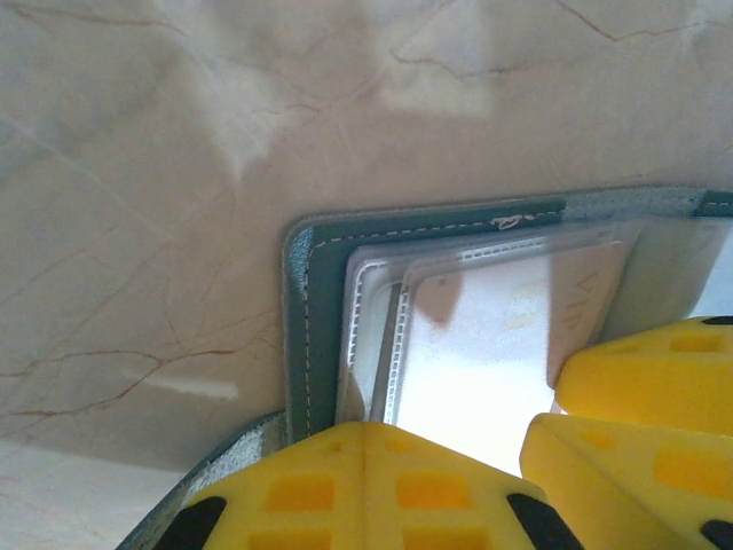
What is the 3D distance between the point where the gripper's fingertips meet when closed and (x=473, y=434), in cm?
3.5

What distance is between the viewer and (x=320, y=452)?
0.08m

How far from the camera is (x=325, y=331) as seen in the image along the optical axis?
8.0 cm

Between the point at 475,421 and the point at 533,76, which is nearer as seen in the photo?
the point at 533,76

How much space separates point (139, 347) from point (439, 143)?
59 mm

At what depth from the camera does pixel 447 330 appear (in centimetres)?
9.1

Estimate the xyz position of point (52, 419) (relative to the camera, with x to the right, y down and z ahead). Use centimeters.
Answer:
(-4.9, 2.3, 7.1)

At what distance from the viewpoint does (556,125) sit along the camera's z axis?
0.276ft

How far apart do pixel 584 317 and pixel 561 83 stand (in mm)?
56

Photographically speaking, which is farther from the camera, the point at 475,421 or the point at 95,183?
the point at 475,421

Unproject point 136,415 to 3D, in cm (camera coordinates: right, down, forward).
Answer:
(-3.9, 2.4, 7.7)

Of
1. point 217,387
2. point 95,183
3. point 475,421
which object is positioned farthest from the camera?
point 475,421

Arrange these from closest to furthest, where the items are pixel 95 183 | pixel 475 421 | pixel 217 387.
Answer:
pixel 95 183, pixel 217 387, pixel 475 421

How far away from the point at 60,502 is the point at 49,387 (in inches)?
1.04

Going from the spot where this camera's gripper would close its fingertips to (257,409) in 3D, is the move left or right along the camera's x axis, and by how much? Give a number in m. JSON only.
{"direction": "left", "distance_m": 0.021}

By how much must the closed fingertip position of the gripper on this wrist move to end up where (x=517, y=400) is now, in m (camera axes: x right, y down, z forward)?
(0.039, -0.004, 0.021)

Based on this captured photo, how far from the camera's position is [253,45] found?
0.188 ft

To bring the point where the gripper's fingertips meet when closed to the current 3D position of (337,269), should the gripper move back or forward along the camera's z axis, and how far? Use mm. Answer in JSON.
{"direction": "back", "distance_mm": 17}

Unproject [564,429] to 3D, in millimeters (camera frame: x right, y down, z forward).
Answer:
(38, 28, 82)

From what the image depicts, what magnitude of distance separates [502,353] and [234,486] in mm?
64

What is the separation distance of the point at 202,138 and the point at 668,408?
4.31 inches

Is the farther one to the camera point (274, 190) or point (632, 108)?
point (632, 108)

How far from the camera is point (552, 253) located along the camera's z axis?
0.307 feet

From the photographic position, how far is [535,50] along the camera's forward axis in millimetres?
75

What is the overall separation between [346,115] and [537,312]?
0.204 feet

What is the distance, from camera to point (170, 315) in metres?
0.07

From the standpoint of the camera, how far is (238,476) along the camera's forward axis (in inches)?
2.68
